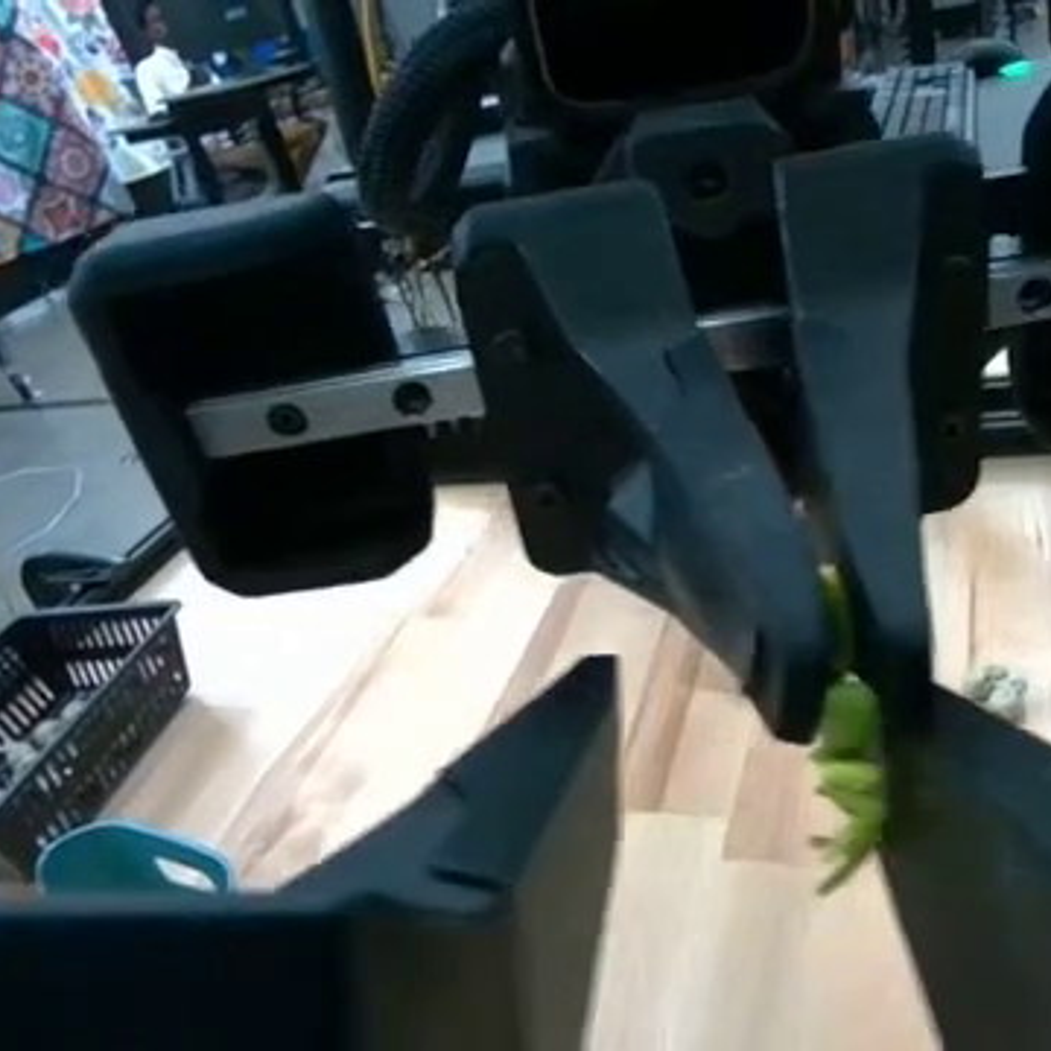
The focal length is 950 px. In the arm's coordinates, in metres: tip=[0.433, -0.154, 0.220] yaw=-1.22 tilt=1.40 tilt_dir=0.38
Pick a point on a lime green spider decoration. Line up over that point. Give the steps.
Lime green spider decoration: pixel (851, 766)
Where the gripper would land: (743, 698)
Error right in the picture ≈ 0.009 m
Error up in the picture ≈ -0.015 m
Picture right, in the arm's axes = (cos(yaw), sin(yaw)) = (cos(-1.22), sin(-1.22)) = (0.344, -0.939)
Picture up, in the arm's axes = (-sin(yaw), cos(yaw)) = (0.939, 0.344)
Move = error right × picture right + error up × picture up = 0.009 × (0.344, -0.939) + (-0.015) × (0.939, 0.344) = (-0.011, -0.014) m
Target = tip + move = (0.433, -0.154) + (-0.011, -0.014) = (0.422, -0.168) m
Length of the move = √((-0.011)² + (-0.014)²) = 0.018 m
Lined up to begin with (within 0.02 m)? 0.018 < 0.02, so yes
